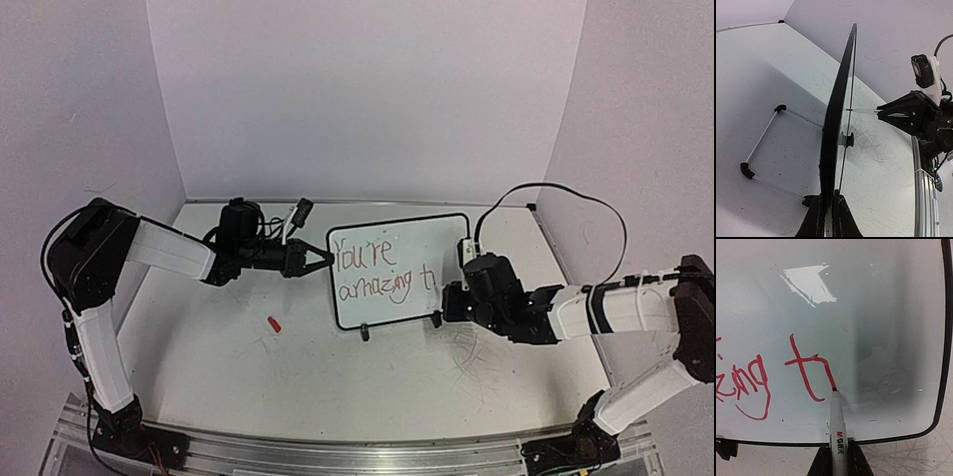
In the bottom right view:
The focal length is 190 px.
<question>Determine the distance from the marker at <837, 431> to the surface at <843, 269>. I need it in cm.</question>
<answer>9.2 cm</answer>
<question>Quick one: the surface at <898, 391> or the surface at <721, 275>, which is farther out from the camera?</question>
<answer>the surface at <898, 391></answer>
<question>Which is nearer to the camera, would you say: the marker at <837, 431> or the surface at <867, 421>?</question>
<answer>the marker at <837, 431></answer>
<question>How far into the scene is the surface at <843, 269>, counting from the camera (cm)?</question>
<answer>10.0 cm</answer>
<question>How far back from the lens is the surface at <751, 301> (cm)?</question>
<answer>11.4 cm</answer>
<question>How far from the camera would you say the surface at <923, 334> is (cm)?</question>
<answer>11.4 cm</answer>
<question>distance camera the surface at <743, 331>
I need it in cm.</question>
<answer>12.5 cm</answer>
